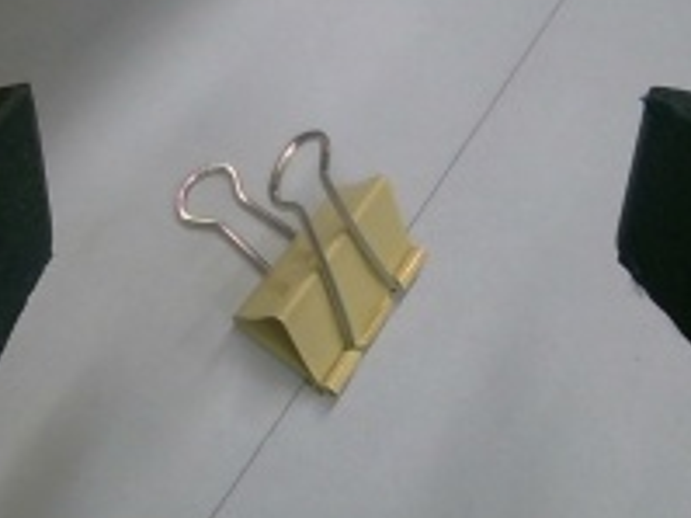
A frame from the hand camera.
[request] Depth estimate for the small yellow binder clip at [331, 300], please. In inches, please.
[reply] 6.2 inches.
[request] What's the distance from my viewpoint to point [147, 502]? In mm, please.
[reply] 149 millimeters.
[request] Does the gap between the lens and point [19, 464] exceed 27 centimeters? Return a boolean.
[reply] False
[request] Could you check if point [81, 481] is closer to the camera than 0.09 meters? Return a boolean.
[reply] False
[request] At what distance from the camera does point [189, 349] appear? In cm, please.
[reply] 16.1 centimeters.
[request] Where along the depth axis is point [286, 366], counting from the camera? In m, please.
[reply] 0.167 meters.
